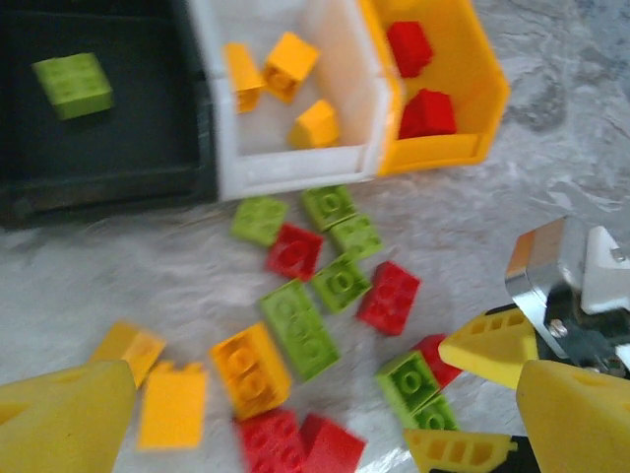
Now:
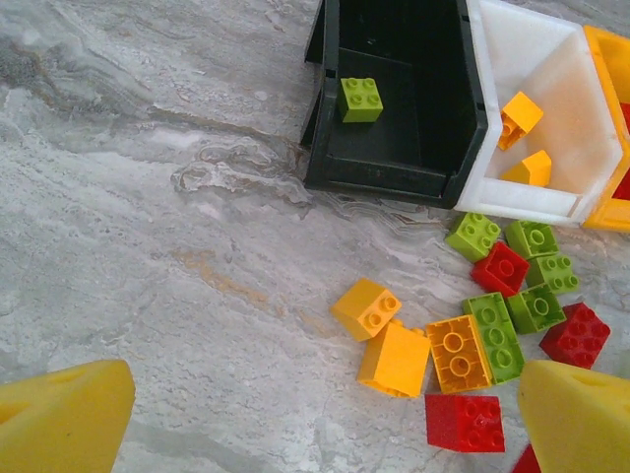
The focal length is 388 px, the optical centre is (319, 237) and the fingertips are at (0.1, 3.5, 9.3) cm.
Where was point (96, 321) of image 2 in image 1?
out of view
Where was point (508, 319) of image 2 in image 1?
[311, 305]
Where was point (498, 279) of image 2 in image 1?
[290, 266]
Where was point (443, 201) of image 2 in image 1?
[200, 197]
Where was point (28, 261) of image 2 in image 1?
out of view
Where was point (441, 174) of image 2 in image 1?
[185, 168]
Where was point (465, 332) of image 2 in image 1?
[251, 346]
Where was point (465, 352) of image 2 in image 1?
[256, 366]
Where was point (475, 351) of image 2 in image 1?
[265, 363]
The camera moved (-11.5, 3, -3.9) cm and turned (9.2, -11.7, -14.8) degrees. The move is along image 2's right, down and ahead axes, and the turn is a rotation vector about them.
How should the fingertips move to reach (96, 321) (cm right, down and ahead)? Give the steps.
Same point in image 1: out of view, so can't triangulate
Depth by eye ≈ 23.5 cm
Right of the camera ≈ -13.7 cm
Down from the camera ≈ 5.2 cm
From the fingertips = (right, down, depth) - fingertips = (-13.7, 5.2, 23.5) - (0.1, 3.5, 9.3) = (-13.8, 1.7, 14.2) cm
Between the fingers? no
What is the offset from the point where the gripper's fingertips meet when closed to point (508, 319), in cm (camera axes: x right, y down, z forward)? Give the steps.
Same point in image 1: (311, 305)
Lens distortion: small
Without the rotation = (311, 305) rotated by (-9.2, 11.7, 14.8) degrees = (365, 378)
Disparity in x = 365 - 508 = -143 px
Pixels from centre = 365 - 319 = 46 px
Depth = (focal length · move right - pixels from centre · move ahead) / disparity = (388 · (-11.5) - 46 · (-3.9)) / (-143) = (-4462 - (-179.4)) / (-143) = -4282.6 / (-143) = 29.9 cm
Right of the camera ≈ 14.7 cm
Down from the camera ≈ 6.4 cm
From the fingertips = (right, down, depth) - fingertips = (14.7, 6.4, 29.9) - (0.1, 3.5, 9.3) = (14.6, 2.9, 20.6) cm
Between the fingers? no
